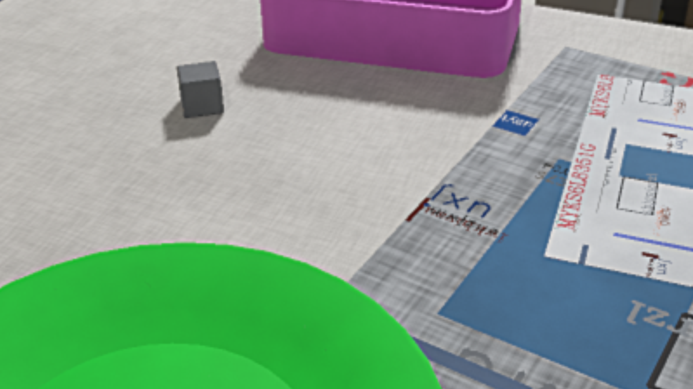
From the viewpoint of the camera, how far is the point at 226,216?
0.57 meters

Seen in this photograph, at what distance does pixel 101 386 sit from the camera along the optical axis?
460 mm

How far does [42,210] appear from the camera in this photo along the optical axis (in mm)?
577

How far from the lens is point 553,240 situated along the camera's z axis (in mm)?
548

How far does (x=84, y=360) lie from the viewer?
1.552ft

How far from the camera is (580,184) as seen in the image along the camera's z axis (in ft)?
1.93

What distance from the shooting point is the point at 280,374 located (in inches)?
18.29

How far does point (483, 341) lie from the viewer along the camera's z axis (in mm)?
487

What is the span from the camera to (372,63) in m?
0.71
